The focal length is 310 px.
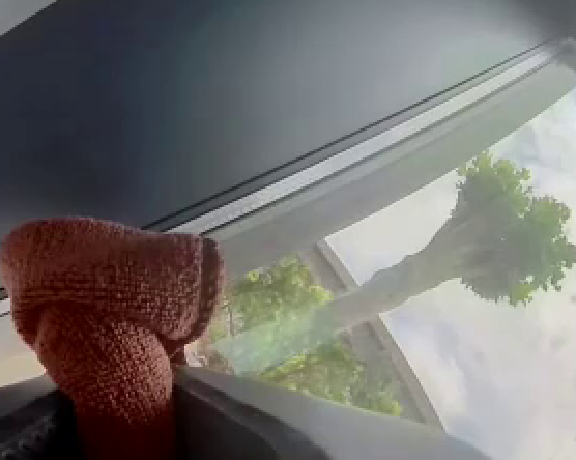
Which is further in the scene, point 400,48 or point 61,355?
point 400,48

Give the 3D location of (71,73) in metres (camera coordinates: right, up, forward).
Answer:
(-0.076, 0.061, 0.090)

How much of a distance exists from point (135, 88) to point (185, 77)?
0.02m

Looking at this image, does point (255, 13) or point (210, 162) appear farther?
point (210, 162)

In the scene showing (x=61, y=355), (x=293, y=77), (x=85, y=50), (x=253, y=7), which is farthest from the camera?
(x=293, y=77)

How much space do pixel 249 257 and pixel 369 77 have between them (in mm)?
117

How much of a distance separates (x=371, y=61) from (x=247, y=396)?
155mm

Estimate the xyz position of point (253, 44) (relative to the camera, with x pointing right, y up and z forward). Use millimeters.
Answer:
(-9, 77, 123)

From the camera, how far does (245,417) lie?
7.2cm

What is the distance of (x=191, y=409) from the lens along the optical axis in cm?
8.0

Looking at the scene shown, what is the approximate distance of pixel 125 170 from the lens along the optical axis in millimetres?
127

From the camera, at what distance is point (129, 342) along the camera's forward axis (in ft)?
0.23

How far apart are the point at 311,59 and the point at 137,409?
5.92 inches

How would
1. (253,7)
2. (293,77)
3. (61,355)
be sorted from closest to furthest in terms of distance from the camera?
(61,355)
(253,7)
(293,77)

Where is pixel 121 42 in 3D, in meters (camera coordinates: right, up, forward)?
(-0.056, 0.072, 0.094)

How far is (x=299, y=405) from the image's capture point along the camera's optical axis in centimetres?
7.9

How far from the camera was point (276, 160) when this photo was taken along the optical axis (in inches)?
6.51

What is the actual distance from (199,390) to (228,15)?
0.435 feet

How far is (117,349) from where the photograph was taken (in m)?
0.07

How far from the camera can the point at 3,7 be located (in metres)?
0.08

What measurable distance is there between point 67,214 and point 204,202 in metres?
0.07

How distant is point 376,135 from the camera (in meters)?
0.19

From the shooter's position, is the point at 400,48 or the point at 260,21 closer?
the point at 260,21
